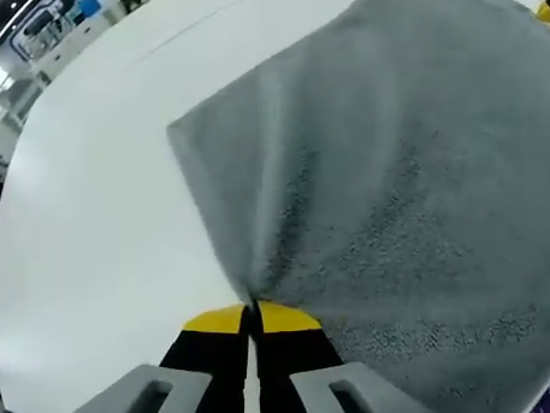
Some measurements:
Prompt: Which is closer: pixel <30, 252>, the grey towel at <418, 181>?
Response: The closer one is the grey towel at <418, 181>.

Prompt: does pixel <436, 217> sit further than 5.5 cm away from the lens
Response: yes

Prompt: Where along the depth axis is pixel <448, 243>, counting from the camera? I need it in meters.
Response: It's about 0.11 m away.

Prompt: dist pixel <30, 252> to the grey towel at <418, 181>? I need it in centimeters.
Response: approx 41 cm

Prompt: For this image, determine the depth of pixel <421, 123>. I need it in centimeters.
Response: The camera is 14 cm from pixel <421, 123>.

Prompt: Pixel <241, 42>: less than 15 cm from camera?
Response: no

